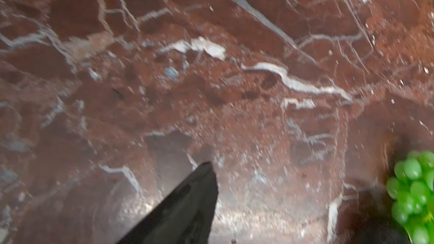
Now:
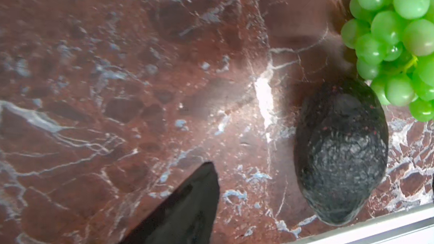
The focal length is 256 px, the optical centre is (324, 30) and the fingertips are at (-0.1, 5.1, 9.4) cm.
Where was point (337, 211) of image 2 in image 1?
out of view
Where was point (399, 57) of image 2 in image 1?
[421, 212]
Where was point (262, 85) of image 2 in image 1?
[333, 208]
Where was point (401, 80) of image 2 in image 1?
[422, 228]
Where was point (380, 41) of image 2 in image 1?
[414, 199]
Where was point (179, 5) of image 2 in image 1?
[306, 144]
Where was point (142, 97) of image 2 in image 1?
[269, 197]
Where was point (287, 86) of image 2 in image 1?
[346, 213]
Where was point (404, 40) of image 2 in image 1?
[428, 203]
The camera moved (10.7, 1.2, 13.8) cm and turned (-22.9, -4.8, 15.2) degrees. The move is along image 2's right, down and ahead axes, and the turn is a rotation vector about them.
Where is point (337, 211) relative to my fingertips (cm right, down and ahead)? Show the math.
Match in image 1: out of view, so can't triangulate
Depth ≈ 15.1 cm
Right of the camera ≈ 0.8 cm
Down from the camera ≈ 10.0 cm
From the fingertips = (right, down, depth) − fingertips = (0.8, 10.0, 15.1) − (-0.1, 5.1, 9.4) = (0.9, 4.9, 5.7) cm
Is that point where the fingertips would close? no
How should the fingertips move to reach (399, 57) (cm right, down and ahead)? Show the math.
Match in image 1: (421, 212)
Lens distortion: small
Corrected for the turn = (421, 212) rotated by (22.9, 4.8, -15.2) degrees = (456, 63)
Disparity in x = 456 − 399 = 57 px
Pixels from centre = 456 − 324 = 132 px
Depth = (focal length × move right − pixels from centre × move ahead) / disparity = (256 × 10.7 − 132 × 13.8) / 57 = (2739.2 − 1821.6) / 57 = 917.6 / 57 = 16.1 cm
Right of the camera = (x − centre x) × depth / focal length = (399 − 324) × 16.1 / 256 = 4.7 cm
Down from the camera = (y − centre y) × depth / focal length = (57 − 30) × 16.1 / 256 = 1.7 cm
From the fingertips = (right, down, depth) − fingertips = (4.7, 1.7, 16.1) − (-0.1, 5.1, 9.4) = (4.8, -3.4, 6.7) cm
Is that point where the fingertips would close? no
